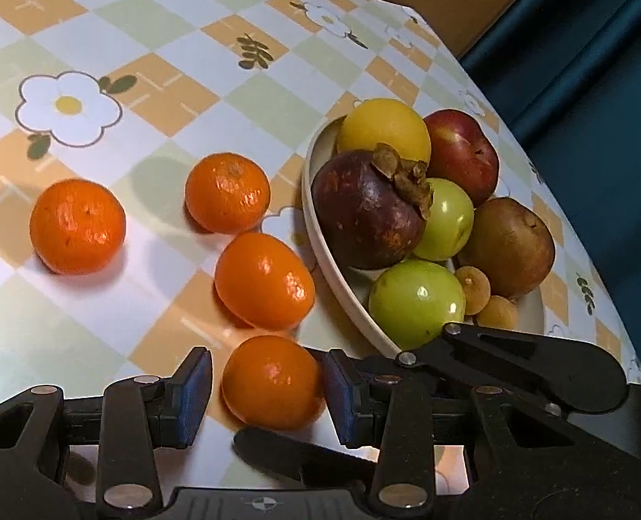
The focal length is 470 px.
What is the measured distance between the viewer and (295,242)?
23.3cm

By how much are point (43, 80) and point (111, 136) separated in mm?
51

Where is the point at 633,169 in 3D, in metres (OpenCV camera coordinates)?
(0.384, -0.105, 0.465)

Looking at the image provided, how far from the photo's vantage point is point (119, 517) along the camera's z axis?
5.6cm

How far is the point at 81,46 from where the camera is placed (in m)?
0.219

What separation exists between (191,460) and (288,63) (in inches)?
10.91

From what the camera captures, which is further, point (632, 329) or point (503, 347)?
point (632, 329)

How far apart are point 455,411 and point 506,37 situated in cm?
69.0

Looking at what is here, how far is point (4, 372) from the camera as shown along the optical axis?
0.127 metres

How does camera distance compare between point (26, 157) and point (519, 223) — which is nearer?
point (26, 157)

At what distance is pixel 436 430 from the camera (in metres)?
0.098

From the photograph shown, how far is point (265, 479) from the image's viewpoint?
0.162 m

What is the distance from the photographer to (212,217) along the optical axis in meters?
0.191

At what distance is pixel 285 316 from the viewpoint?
0.177 m

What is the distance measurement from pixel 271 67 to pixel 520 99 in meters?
0.506

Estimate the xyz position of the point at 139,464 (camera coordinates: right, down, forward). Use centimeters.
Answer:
(-2.9, 3.4, 6.8)

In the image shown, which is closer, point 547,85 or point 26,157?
point 26,157

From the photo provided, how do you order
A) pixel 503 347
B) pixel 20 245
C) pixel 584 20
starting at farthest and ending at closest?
pixel 584 20
pixel 503 347
pixel 20 245

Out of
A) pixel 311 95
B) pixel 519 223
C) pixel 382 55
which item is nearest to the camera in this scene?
pixel 519 223

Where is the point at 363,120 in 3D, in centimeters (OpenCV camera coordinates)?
(2.4, -7.6, 24.7)

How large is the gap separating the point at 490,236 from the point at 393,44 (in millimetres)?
302

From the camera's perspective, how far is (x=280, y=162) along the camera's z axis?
25.8cm

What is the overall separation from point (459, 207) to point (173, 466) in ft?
0.627
